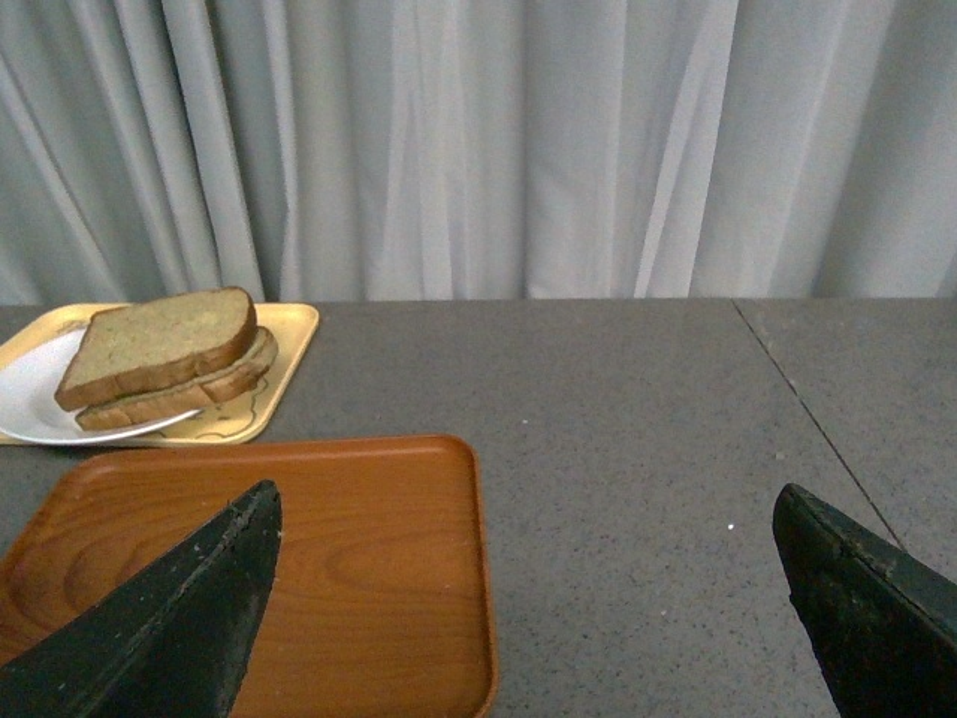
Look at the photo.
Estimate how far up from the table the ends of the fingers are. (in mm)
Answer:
about 242 millimetres
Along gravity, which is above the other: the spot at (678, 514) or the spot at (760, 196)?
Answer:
the spot at (760, 196)
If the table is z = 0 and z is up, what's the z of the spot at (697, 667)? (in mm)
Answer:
about 0 millimetres
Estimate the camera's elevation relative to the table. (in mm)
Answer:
about 316 millimetres
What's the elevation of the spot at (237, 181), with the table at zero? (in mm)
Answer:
about 145 millimetres
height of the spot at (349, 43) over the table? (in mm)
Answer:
about 271 millimetres
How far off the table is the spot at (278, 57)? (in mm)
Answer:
about 261 millimetres
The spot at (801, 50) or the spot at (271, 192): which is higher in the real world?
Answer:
the spot at (801, 50)
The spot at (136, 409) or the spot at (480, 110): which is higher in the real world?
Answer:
the spot at (480, 110)
